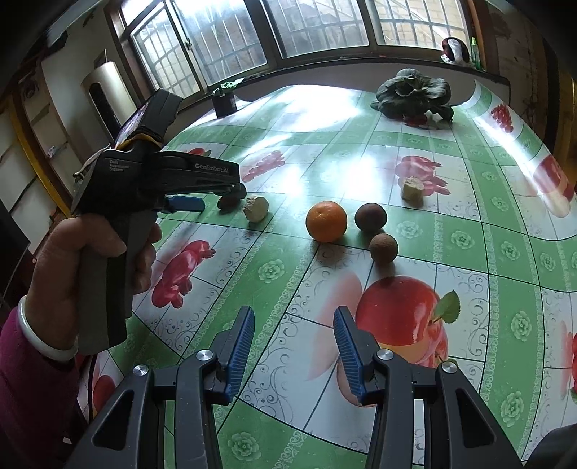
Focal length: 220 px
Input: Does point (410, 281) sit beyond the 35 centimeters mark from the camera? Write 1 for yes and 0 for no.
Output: 0
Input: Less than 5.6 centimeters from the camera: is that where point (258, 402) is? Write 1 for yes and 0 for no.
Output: 0
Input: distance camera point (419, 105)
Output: 29.7 centimeters
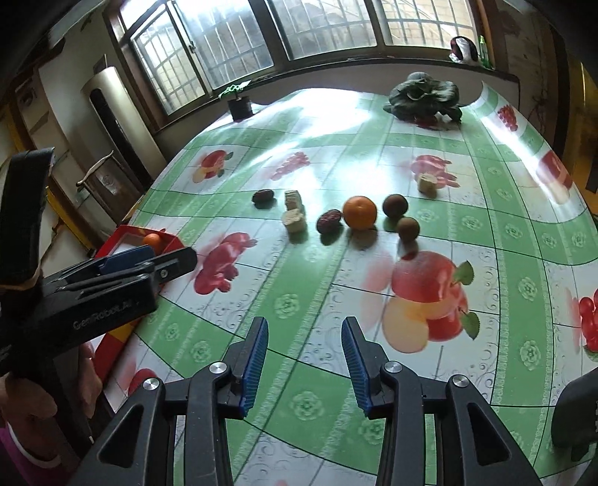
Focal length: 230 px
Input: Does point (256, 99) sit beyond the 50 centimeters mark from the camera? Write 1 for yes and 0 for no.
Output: 1
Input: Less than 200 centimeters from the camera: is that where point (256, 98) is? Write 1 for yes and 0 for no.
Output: 1
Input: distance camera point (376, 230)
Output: 21.1 centimeters
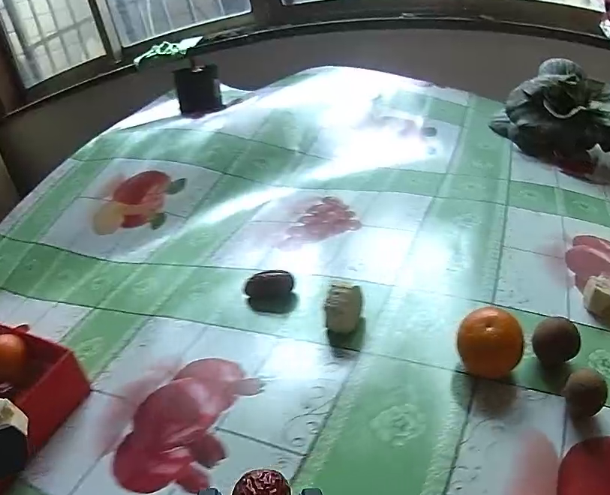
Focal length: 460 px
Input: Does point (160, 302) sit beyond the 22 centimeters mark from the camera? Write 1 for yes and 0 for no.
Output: 1
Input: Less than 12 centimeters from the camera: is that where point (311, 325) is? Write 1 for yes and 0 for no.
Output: 0
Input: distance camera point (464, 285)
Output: 27.0 centimeters
